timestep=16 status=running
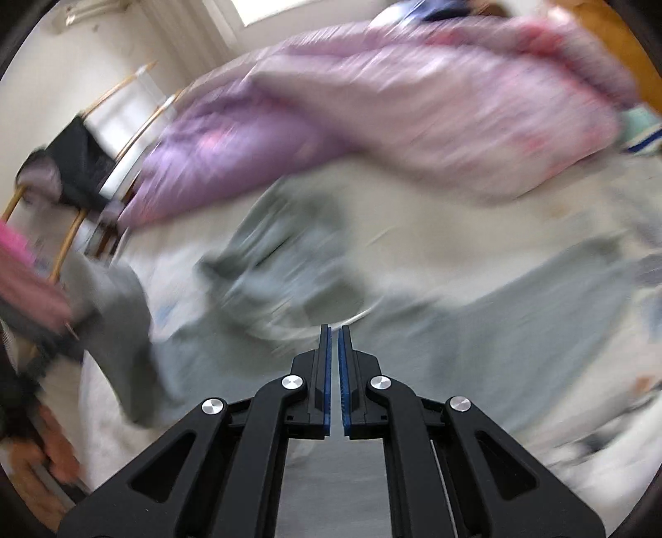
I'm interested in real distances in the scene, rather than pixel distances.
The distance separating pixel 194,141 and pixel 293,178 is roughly 42 centimetres.
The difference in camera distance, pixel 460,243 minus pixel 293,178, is -17 centimetres.
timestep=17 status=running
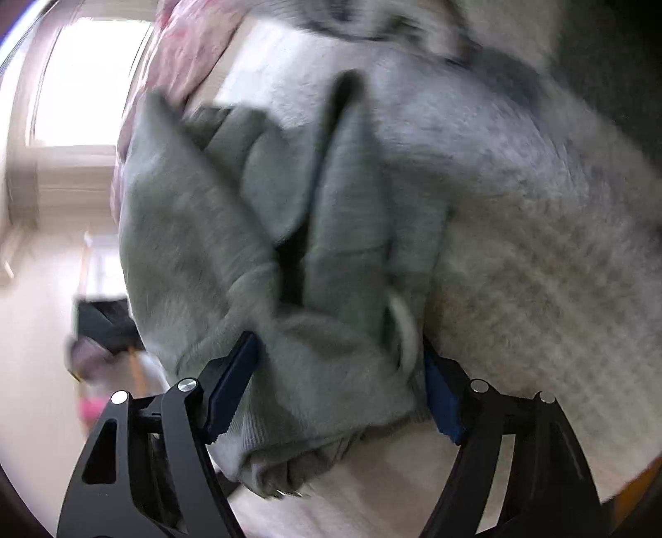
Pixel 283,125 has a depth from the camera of 18 centimetres.
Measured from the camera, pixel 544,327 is 7 centimetres away.
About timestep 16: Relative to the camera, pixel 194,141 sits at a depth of 64 centimetres.
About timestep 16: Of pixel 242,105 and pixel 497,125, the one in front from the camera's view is pixel 497,125.
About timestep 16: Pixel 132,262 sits 58 centimetres from the camera.
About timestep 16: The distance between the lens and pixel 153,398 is 35 centimetres.
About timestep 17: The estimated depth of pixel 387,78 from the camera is 11 centimetres.
